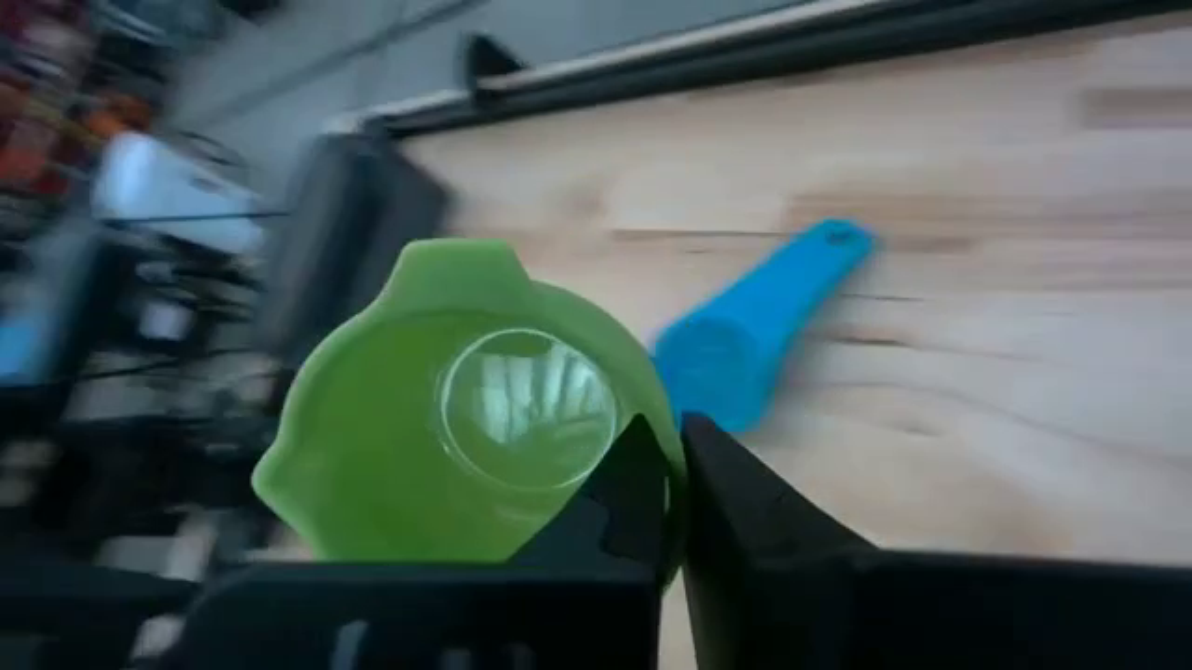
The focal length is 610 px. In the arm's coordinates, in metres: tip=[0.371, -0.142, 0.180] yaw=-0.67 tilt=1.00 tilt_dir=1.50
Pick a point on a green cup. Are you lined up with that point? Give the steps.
Green cup: at (466, 410)
Going straight down, the gripper lands at: (941, 527)
Error right in the picture ≈ -0.041 m
Error up in the picture ≈ 0.011 m
Picture right, in the arm's axes = (cos(yaw), sin(yaw)) = (cos(-0.67), sin(-0.67)) = (0.784, -0.621)
Picture up, in the arm's axes = (-sin(yaw), cos(yaw)) = (0.621, 0.784)
Move = error right × picture right + error up × picture up = -0.041 × (0.784, -0.621) + 0.011 × (0.621, 0.784) = (-0.025, 0.034) m
New position = tip + move = (0.371, -0.142) + (-0.025, 0.034) = (0.346, -0.108) m
Distance to move = √((-0.025)² + 0.034²) = 0.042 m
Lined up (within 0.02 m)? 0.042 ≥ 0.02, so no
